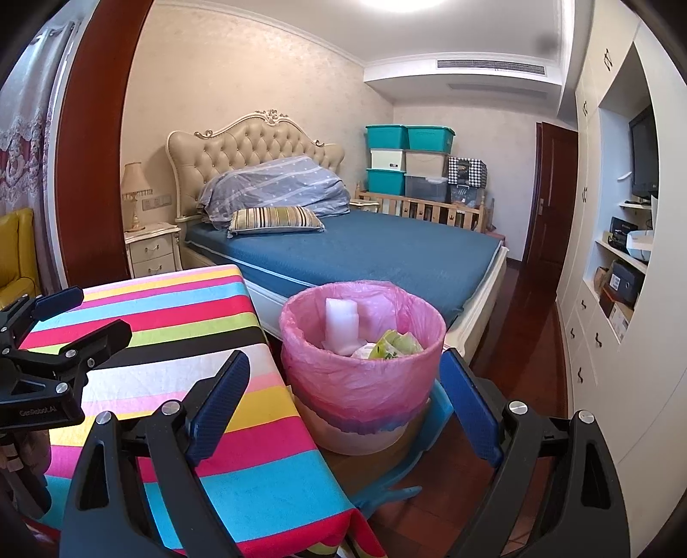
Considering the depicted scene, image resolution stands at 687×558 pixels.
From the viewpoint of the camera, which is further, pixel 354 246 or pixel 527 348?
pixel 527 348

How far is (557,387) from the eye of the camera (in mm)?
1129

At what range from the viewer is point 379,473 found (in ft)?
1.61

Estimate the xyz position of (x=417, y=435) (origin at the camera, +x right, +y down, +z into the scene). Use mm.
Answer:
(164, 346, 522)

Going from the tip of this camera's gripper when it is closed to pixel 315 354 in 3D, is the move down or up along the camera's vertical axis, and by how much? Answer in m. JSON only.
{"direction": "down", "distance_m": 0.041}

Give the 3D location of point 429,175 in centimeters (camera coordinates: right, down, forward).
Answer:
(104.0, -135.6, 298.7)

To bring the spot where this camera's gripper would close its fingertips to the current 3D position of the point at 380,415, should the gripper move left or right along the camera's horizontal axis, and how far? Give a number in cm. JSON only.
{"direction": "right", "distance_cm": 4.0}

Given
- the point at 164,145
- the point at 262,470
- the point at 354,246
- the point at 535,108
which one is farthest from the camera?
the point at 535,108

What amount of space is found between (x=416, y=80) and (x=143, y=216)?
3637 mm

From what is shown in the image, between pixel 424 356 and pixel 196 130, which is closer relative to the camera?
pixel 424 356

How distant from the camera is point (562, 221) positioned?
2.53m

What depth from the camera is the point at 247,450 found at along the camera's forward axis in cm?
18.8

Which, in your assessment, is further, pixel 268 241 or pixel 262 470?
pixel 268 241

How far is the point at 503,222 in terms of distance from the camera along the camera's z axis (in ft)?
10.77

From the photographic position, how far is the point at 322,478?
0.17 metres

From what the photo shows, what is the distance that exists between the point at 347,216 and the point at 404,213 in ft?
4.54

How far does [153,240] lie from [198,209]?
489 millimetres

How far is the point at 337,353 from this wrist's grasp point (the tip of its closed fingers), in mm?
336

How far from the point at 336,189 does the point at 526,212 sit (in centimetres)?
274.4

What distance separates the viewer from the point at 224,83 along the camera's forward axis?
1.69 meters

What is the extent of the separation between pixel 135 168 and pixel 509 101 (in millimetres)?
4399

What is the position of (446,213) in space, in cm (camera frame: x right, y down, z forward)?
(123.9, -86.6, 301.8)

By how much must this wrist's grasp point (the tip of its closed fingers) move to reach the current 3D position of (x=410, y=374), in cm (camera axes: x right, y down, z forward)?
(7.2, 6.6, 15.4)

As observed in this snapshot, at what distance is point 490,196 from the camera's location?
10.766 feet

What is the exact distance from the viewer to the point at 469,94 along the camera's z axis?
2780mm

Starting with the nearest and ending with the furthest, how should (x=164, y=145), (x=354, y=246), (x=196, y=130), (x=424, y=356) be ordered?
(x=424, y=356), (x=354, y=246), (x=164, y=145), (x=196, y=130)

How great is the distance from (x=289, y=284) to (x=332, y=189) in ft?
4.51
